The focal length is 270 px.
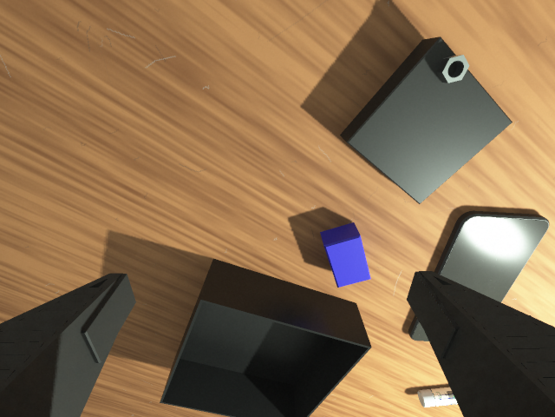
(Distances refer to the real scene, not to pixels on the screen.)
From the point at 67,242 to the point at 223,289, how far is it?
14.6cm

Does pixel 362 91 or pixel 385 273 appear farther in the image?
pixel 385 273

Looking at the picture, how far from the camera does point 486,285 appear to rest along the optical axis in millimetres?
257

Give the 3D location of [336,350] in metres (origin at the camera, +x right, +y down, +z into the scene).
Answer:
(0.060, 0.147, 0.278)

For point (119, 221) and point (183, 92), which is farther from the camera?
point (119, 221)

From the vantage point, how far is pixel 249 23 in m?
0.164

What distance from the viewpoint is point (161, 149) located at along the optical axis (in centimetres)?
20.0

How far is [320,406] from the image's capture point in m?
0.369

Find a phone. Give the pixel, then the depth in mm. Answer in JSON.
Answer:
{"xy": [487, 254], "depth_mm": 239}

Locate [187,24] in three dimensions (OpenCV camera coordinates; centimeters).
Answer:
(-5.5, -11.2, 16.4)

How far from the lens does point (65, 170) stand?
8.13 inches

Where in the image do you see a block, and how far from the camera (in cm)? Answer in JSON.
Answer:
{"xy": [346, 254], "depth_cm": 22.0}

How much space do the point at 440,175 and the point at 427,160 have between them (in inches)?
0.63

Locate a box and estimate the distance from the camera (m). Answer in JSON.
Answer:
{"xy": [425, 122], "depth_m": 0.172}

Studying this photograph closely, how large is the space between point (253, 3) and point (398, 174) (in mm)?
141

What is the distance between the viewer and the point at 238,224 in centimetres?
23.1

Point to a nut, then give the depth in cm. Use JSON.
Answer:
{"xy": [458, 72], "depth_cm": 15.5}

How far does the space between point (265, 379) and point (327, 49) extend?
0.353m

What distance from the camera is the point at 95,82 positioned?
0.584 ft

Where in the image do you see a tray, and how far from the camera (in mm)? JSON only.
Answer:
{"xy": [262, 351], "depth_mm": 307}

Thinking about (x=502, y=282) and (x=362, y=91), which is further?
(x=502, y=282)

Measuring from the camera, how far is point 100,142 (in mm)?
197
